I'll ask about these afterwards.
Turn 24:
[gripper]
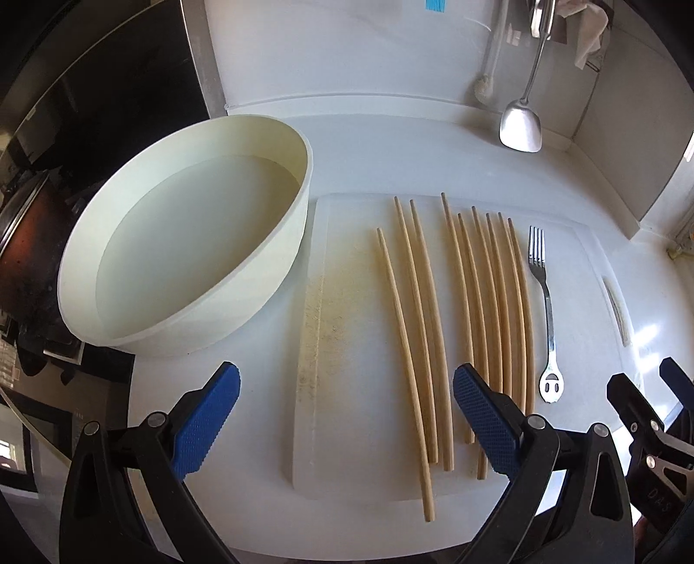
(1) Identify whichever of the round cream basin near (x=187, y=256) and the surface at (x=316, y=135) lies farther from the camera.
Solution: The surface at (x=316, y=135).
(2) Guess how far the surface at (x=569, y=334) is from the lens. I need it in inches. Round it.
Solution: 7 inches.
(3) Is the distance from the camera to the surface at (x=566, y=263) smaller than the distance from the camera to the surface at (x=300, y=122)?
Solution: Yes.
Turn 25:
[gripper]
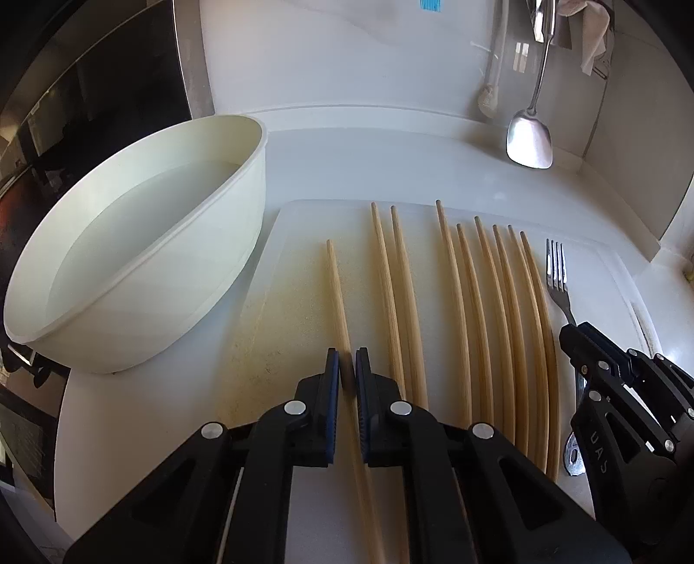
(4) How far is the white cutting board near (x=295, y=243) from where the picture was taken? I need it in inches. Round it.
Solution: 7 inches.
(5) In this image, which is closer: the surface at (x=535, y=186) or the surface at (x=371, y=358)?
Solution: The surface at (x=371, y=358).
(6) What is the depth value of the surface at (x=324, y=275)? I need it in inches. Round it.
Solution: 7 inches.
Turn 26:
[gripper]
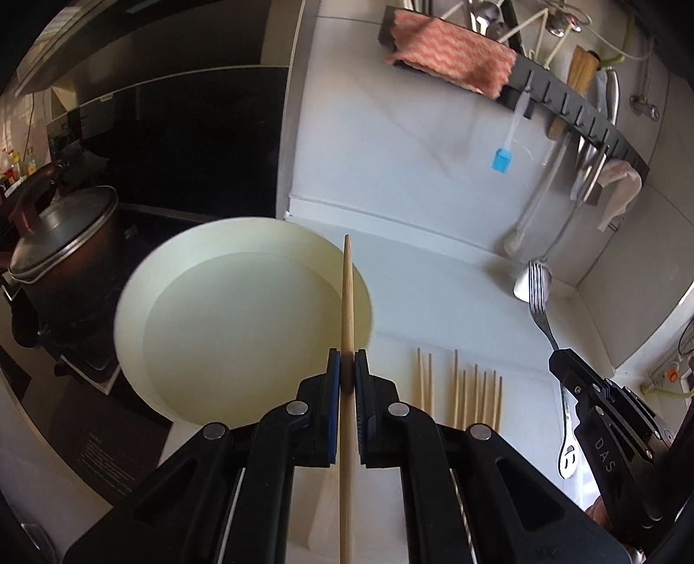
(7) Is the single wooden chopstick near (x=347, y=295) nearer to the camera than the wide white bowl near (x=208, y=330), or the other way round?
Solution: The single wooden chopstick.
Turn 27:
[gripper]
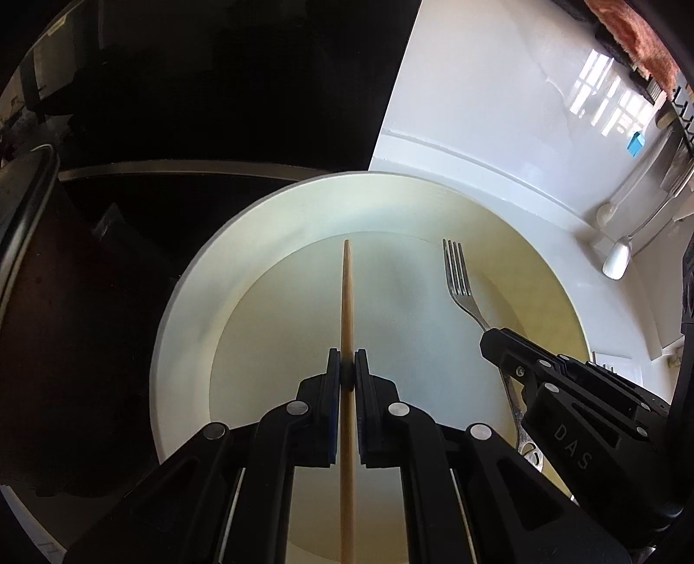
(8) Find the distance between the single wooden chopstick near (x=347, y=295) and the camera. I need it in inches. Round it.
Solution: 6 inches.
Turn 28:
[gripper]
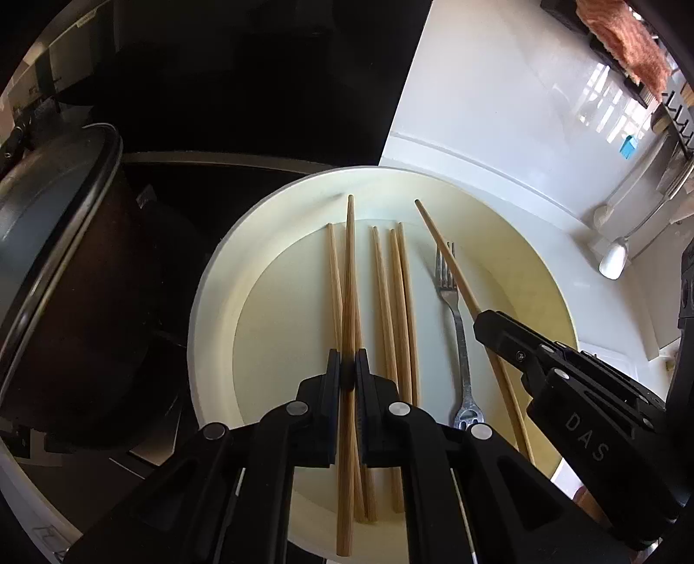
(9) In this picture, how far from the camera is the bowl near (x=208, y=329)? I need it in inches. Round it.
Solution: 5 inches.
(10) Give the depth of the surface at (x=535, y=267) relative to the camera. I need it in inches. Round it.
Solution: 8 inches.
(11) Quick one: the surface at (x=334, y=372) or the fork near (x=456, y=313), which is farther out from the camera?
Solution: The fork near (x=456, y=313).
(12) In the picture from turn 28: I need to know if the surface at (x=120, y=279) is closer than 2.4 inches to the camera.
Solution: No.
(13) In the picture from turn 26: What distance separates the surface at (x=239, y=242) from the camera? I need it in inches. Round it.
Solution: 14 inches.
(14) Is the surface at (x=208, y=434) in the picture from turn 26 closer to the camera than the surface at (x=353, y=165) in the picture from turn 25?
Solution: Yes.
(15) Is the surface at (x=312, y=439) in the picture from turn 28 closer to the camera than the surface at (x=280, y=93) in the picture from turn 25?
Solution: Yes.
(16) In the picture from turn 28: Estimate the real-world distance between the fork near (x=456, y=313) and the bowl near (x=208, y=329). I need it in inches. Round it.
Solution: 7 inches.
